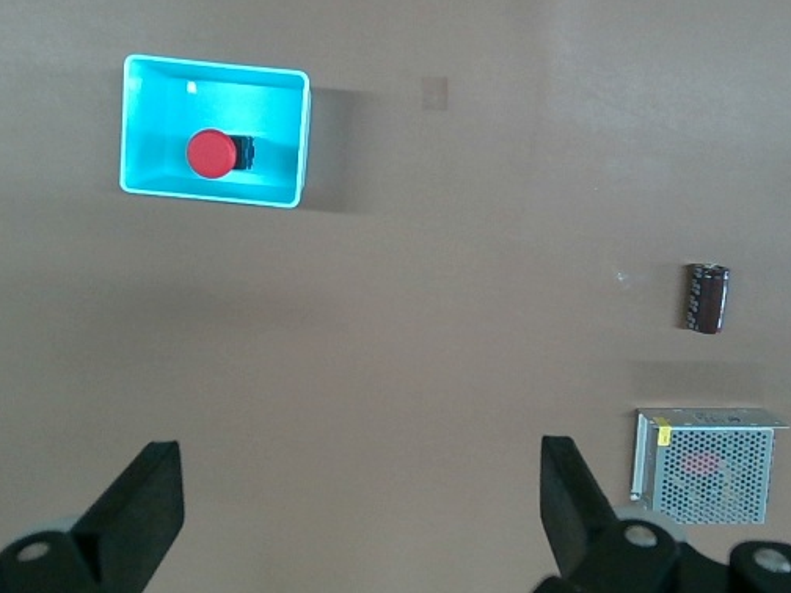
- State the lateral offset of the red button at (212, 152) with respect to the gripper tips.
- 140 mm left
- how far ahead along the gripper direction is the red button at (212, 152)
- approx. 321 mm
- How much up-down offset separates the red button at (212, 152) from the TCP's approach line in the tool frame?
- 90 mm up
